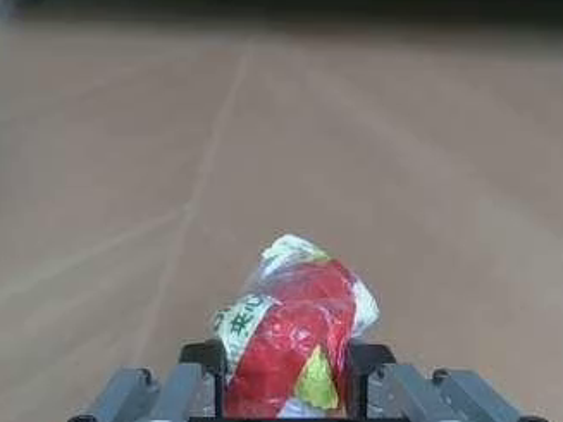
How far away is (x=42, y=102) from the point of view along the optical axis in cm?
42.3

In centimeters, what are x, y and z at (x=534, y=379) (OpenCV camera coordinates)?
(10.8, 7.2, 29.3)

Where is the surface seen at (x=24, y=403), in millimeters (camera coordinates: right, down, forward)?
(-107, 80, 276)

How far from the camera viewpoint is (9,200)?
360 millimetres

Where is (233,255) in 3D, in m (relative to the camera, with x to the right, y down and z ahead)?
(-0.024, 0.022, 0.336)

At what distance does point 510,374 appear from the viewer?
11.57 inches

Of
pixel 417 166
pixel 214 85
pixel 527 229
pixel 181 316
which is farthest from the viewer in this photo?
pixel 214 85

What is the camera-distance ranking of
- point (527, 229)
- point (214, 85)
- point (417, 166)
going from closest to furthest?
1. point (527, 229)
2. point (417, 166)
3. point (214, 85)

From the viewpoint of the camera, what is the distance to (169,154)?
38.9cm

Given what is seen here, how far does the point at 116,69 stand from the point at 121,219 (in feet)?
0.468

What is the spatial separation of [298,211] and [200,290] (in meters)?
0.072

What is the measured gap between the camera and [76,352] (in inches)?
11.59

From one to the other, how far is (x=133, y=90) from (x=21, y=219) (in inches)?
4.92

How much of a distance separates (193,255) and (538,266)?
6.68 inches

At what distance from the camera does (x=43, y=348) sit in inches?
11.62

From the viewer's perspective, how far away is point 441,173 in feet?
1.257

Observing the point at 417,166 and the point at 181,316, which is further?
the point at 417,166

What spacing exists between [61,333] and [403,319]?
156mm

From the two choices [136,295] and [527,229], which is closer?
[136,295]

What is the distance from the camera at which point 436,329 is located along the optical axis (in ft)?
1.013

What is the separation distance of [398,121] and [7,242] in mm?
236

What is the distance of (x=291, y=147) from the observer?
39.7 cm

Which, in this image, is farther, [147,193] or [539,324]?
[147,193]
